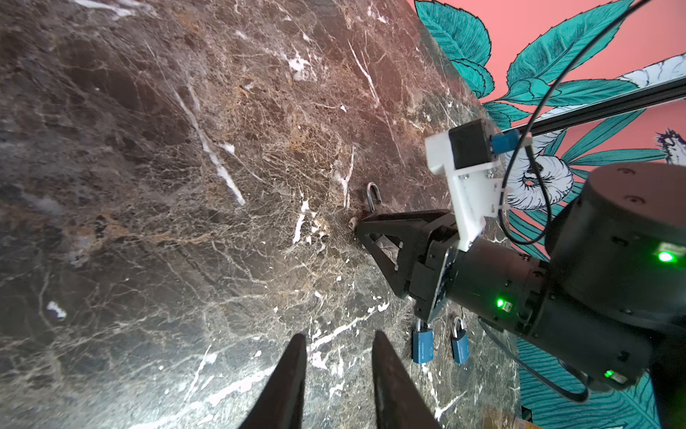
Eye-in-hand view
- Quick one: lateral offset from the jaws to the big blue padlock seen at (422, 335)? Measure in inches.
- Close to 4.5 inches right.
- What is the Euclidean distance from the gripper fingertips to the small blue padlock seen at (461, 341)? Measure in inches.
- Looks like 14.9 inches.
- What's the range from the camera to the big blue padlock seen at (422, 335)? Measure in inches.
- Depth: 12.2 inches.
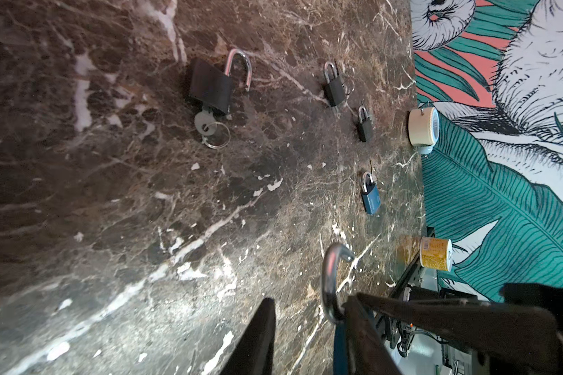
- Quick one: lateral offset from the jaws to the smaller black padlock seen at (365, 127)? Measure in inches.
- Close to 3.8 inches right.
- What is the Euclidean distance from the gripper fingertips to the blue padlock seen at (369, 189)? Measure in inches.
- Looks like 11.8 inches.
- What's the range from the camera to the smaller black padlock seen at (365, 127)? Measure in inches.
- Depth: 14.3 inches.
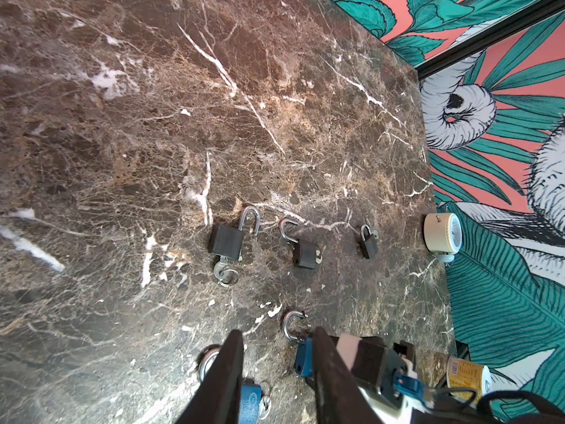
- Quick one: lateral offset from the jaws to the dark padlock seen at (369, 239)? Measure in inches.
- Close to 6.4 inches right.
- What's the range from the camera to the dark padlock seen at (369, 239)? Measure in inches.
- Depth: 15.4 inches.
